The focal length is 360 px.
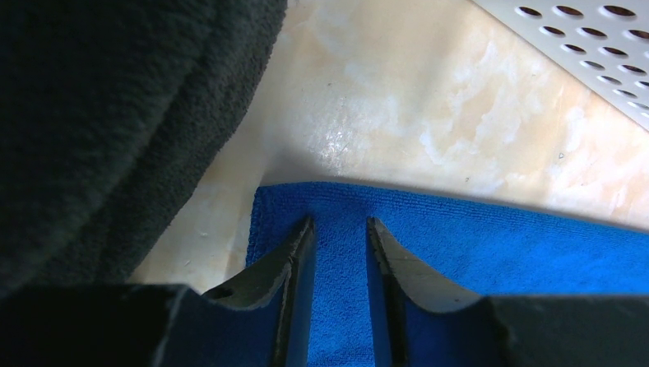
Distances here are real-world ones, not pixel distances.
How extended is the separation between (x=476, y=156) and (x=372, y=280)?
0.295ft

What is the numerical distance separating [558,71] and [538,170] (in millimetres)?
52

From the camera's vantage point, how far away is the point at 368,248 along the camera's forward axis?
0.136m

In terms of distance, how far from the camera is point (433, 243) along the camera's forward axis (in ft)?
0.573

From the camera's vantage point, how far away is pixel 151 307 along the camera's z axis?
0.034m

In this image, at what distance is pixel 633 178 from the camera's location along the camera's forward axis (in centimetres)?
21.8

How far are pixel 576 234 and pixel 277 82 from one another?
0.665 ft

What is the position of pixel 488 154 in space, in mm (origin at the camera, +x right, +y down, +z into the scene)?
(81, -14, 171)

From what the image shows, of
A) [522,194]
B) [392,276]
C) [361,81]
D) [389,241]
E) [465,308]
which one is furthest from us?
[522,194]

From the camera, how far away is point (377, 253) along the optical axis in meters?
0.106

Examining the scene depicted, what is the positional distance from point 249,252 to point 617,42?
151 mm

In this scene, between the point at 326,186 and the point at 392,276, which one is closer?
the point at 392,276

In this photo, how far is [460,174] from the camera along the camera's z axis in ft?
0.560

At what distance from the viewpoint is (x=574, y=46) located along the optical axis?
133mm

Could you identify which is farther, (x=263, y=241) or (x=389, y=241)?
(x=263, y=241)

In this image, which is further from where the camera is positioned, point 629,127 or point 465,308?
point 629,127

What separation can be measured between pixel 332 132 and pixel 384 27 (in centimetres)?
4.4

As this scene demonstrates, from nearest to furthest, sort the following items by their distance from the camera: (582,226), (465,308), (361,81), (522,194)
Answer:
(465,308), (361,81), (522,194), (582,226)

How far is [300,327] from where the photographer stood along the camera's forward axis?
0.310 feet

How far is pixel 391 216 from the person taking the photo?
6.34 inches

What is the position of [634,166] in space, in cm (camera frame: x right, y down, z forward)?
(19.6, -1.1, 21.4)

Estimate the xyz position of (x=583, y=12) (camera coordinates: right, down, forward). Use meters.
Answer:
(0.078, -0.052, 0.102)

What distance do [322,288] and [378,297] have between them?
0.064 metres
